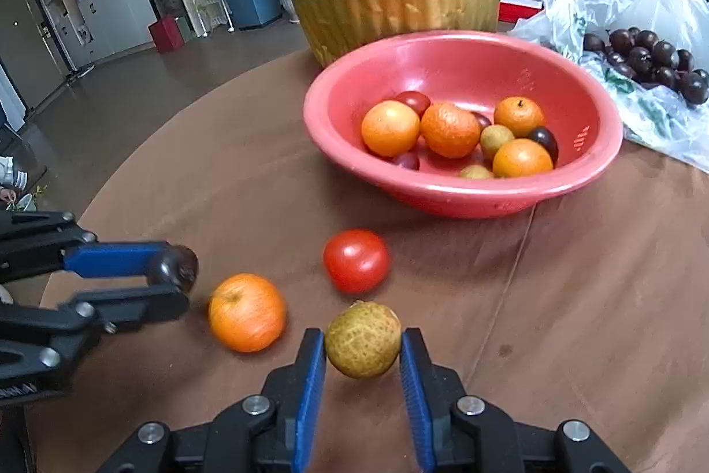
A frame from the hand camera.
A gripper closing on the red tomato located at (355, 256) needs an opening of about 1.2 in.
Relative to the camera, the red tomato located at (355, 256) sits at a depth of 6.5 in.
